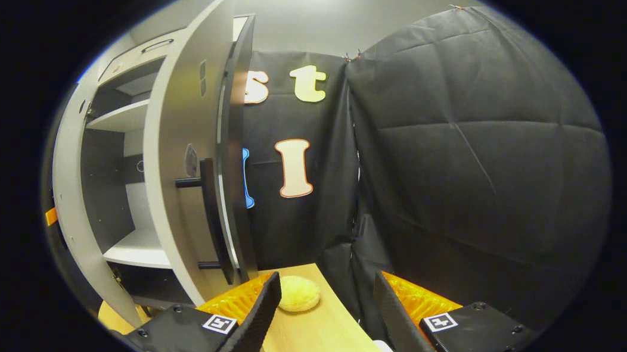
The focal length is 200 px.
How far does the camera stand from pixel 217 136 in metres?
0.325

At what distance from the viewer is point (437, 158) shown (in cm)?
48.8

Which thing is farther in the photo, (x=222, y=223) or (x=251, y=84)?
(x=251, y=84)

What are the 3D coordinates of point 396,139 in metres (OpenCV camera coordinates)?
(0.303, -0.160, 0.653)

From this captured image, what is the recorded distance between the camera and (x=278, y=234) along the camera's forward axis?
88.0 centimetres

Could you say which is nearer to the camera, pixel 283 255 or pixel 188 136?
pixel 188 136

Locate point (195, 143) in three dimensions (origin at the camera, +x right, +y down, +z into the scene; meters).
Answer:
(-0.148, -0.050, 0.203)

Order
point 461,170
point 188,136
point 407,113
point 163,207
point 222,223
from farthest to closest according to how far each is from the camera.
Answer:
point 407,113 > point 461,170 > point 222,223 > point 188,136 > point 163,207

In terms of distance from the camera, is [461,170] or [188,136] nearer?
[188,136]

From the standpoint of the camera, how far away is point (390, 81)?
64.7 cm

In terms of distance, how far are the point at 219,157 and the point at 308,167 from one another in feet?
2.063

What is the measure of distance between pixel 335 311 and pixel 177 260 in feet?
2.135

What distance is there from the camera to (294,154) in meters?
0.911

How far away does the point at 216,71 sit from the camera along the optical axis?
251mm

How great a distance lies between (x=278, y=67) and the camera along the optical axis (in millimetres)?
882

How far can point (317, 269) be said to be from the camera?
0.818 metres

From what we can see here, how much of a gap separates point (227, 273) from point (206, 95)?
0.269 metres

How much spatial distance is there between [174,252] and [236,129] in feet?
1.371

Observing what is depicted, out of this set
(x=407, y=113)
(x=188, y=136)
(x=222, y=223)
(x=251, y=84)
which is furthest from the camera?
(x=251, y=84)

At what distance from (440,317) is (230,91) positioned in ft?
1.476

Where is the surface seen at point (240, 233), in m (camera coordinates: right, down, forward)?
(-0.171, 0.145, 0.399)

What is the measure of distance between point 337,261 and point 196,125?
1004 mm

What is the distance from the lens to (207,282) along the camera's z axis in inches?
6.24
